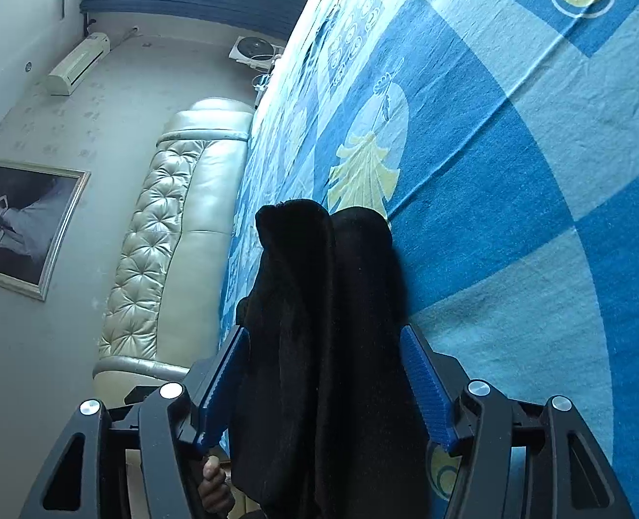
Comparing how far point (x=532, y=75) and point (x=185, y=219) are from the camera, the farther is point (x=185, y=219).
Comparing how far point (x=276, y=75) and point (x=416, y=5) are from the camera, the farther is point (x=276, y=75).
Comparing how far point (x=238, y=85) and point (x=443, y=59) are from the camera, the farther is point (x=238, y=85).
